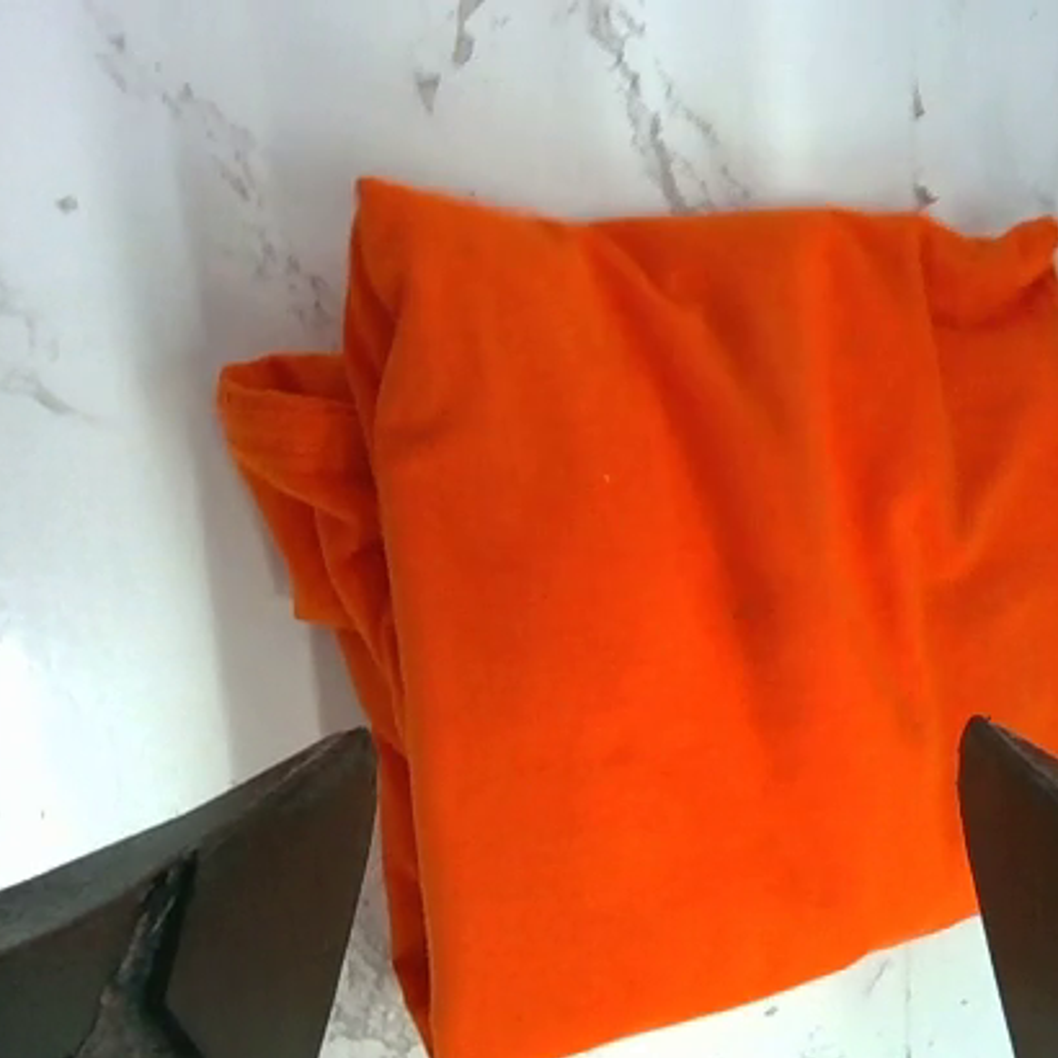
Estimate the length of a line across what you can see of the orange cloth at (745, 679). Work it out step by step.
Physical span ≈ 19.9 cm
Endpoints: (609, 222), (832, 968)
Apparent span = sqrt((832 - 609)^2 + (968 - 222)^2) = 779 px
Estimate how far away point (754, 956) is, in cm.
26.1
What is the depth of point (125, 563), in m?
0.22
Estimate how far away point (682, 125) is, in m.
0.26
